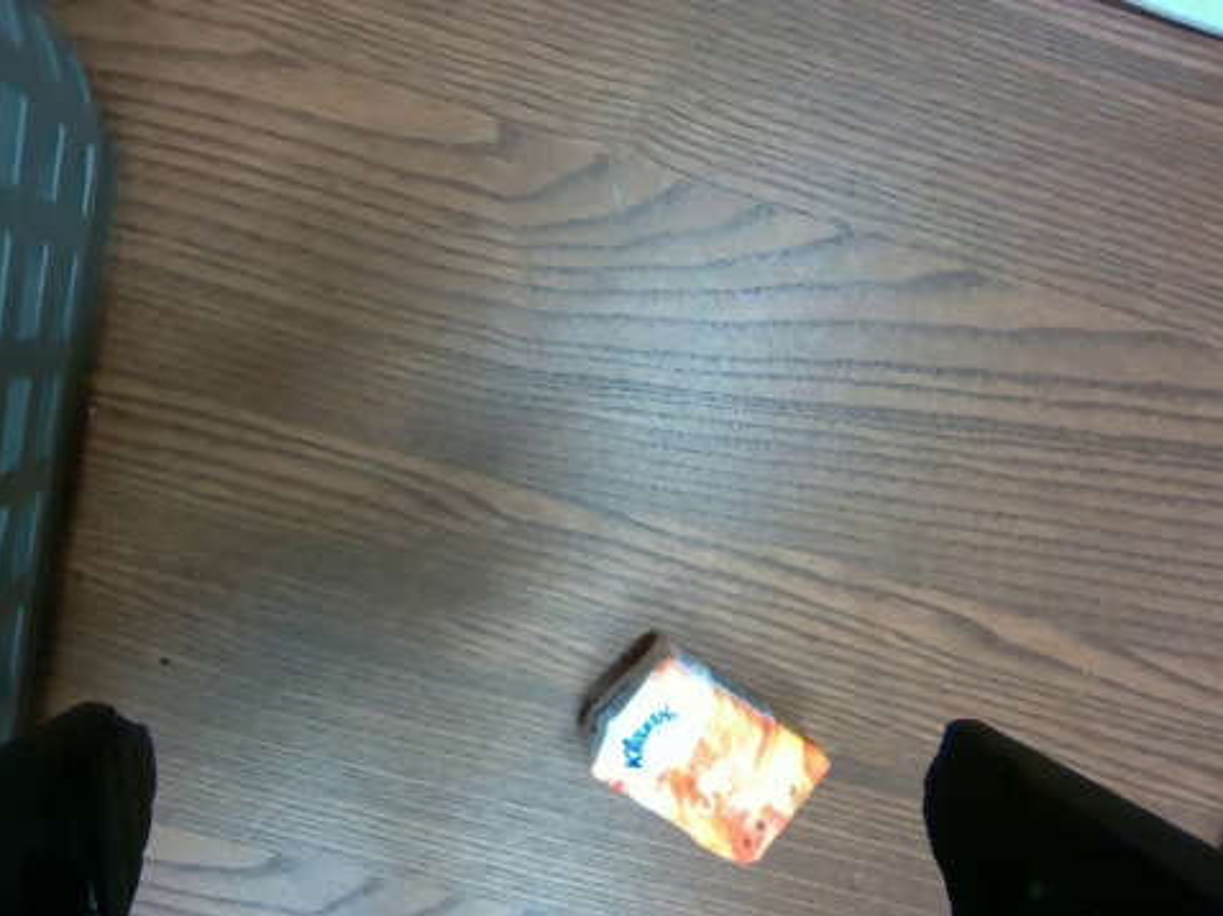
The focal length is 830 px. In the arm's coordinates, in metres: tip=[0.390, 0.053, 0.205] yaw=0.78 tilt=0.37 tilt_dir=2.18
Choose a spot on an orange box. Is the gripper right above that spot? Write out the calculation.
Orange box: pixel (694, 750)
Spot straight below the gripper: (491, 503)
Offset right in the image ~ 0.073 m
Offset up in the image ~ -0.084 m
Image right, in the arm's axes = (cos(yaw), sin(yaw)) = (cos(0.78), sin(0.78)) = (0.711, 0.703)
Image up, in the arm's axes = (-sin(yaw), cos(yaw)) = (-0.703, 0.711)
Move = offset right * image right + offset up * image up = 0.073 * (0.711, 0.703) + (-0.084) * (-0.703, 0.711) = (0.111, -0.008) m
Goal = tip + move = (0.390, 0.053) + (0.111, -0.008) = (0.501, 0.045) m
Distance to move = sqrt(0.111**2 + (-0.008)**2) = 0.111 m
Lined up (within 0.02 m)? 0.111 >= 0.02, so no
